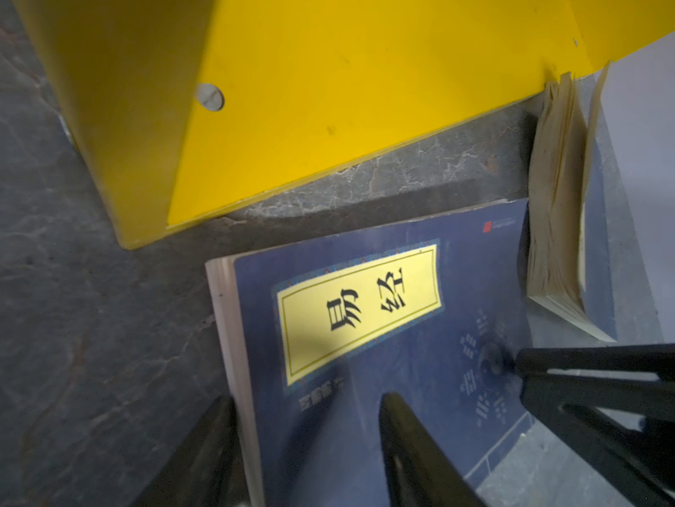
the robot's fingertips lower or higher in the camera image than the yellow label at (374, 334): Lower
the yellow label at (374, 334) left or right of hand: Right
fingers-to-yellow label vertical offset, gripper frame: 0.4 centimeters up
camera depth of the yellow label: 12.0 centimeters
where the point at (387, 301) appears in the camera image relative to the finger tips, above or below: Above
